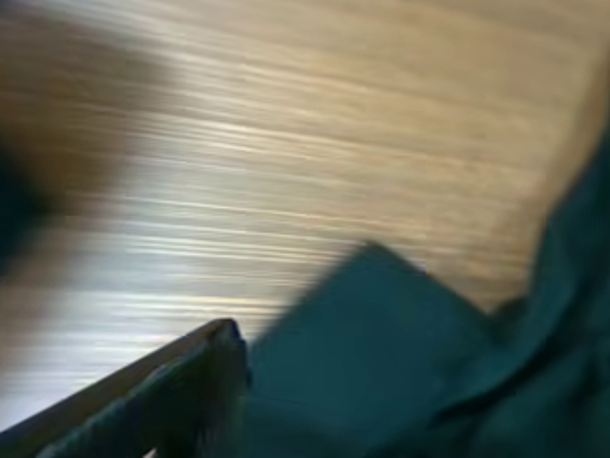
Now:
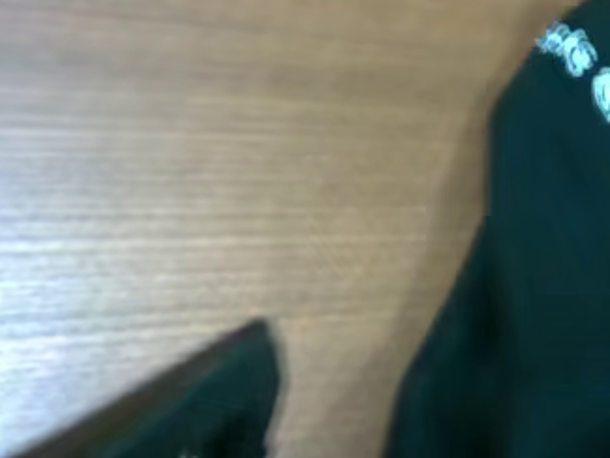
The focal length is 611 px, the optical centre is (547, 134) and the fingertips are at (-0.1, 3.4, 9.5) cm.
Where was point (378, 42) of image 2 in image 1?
out of view
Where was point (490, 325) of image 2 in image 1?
[602, 198]
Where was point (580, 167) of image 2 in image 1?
out of view
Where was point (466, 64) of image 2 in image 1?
[604, 20]
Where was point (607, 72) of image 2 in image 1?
out of view
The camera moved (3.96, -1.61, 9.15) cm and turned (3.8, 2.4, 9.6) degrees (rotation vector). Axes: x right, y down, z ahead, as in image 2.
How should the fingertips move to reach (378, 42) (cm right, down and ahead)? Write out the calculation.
In image 1: out of view, so can't triangulate
Depth: about 23.0 cm
Right of the camera = (x - centre x) * depth / focal length = (378 - 547) * 23.0 / 611 = -6.4 cm
Down from the camera = (y - centre y) * depth / focal length = (42 - 134) * 23.0 / 611 = -3.5 cm
Offset = (right, down, depth) - fingertips = (-6.4, -3.5, 23.0) - (-0.1, 3.4, 9.5) = (-6.3, -6.9, 13.5) cm
Would the fingertips close on that exact spot? no
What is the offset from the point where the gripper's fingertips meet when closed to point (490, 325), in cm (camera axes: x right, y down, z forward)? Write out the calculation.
In image 1: (602, 198)
Lens distortion: small
With the camera's turn undone = (602, 198) rotated by (-3.8, -2.4, -9.6) degrees = (590, 231)
Parallax in x = 590 - 490 = 100 px
Pixels from centre = 590 - 547 = 43 px
Depth = (focal length * move right - pixels from centre * move ahead) / parallax = (611 * 3.96 - 43 * 9.15) / 100 = (2419.56 - 393.45) / 100 = 2026.11 / 100 = 20.3 cm
Right of the camera = (x - centre x) * depth / focal length = (490 - 547) * 20.3 / 611 = -1.9 cm
Down from the camera = (y - centre y) * depth / focal length = (325 - 134) * 20.3 / 611 = 6.3 cm
Offset = (right, down, depth) - fingertips = (-1.9, 6.3, 20.3) - (-0.1, 3.4, 9.5) = (-1.8, 2.9, 10.8) cm
Would the fingertips close on that exact spot? no
